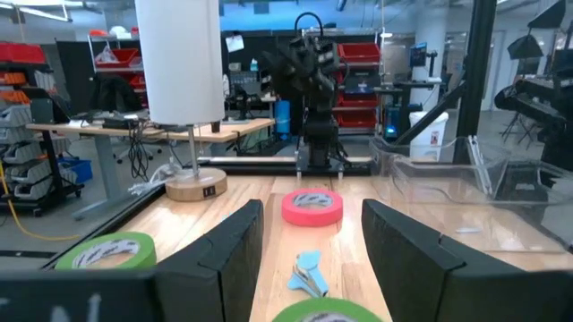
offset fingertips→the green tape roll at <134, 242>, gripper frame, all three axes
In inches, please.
9.6 left; 8.0 down; 10.6 forward
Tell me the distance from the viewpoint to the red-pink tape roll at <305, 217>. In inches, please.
20.1
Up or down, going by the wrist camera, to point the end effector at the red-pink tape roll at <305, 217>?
down
